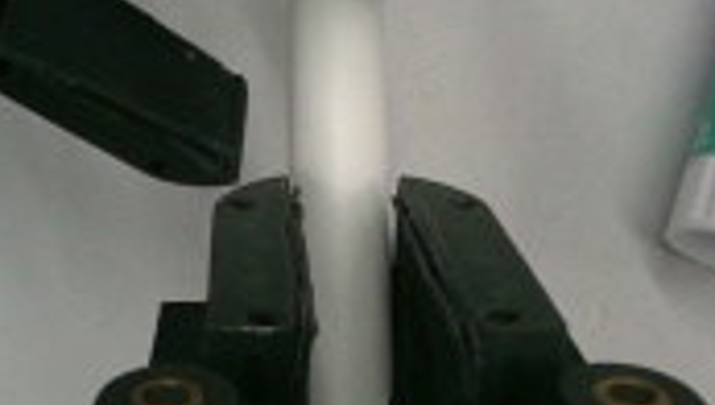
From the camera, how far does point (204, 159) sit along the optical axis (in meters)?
0.134

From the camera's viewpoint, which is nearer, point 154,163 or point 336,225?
point 336,225

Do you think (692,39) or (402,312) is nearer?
(402,312)

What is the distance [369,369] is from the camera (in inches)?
3.54

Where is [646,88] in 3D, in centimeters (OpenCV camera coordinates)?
(5.9, -2.3, 19.1)

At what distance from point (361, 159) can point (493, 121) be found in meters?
0.102

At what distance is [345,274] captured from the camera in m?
0.091

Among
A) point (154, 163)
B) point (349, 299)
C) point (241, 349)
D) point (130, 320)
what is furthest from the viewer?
point (130, 320)

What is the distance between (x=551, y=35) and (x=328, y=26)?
0.361 feet

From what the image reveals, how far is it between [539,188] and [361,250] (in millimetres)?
101

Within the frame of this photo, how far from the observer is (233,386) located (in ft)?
0.226

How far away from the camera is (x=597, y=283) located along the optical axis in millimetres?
182

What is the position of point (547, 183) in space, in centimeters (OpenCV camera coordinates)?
(3.8, -0.4, 18.7)

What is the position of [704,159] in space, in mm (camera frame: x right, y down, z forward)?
(62, -8, 169)

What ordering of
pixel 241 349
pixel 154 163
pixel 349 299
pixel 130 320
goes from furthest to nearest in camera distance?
pixel 130 320 → pixel 154 163 → pixel 349 299 → pixel 241 349

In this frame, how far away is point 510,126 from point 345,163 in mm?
104

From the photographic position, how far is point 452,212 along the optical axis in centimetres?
9.3

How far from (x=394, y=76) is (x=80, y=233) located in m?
0.074

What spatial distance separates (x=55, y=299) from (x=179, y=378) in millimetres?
123

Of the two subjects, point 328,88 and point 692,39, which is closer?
point 328,88

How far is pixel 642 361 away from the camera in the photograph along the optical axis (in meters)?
0.178

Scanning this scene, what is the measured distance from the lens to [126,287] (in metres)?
0.182

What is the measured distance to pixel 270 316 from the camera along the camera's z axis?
0.072 meters
